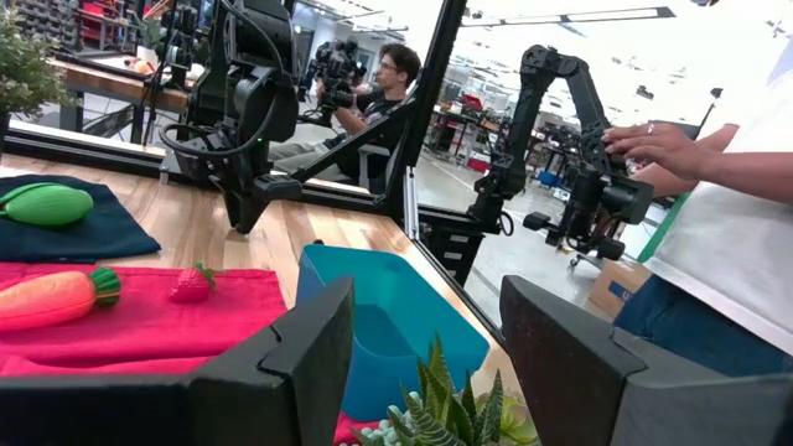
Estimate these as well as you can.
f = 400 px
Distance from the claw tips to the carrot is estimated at 13.3 inches.
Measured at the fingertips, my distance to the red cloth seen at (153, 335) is 12.3 inches.
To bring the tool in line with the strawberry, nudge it left.
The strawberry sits 15.3 inches from the camera.
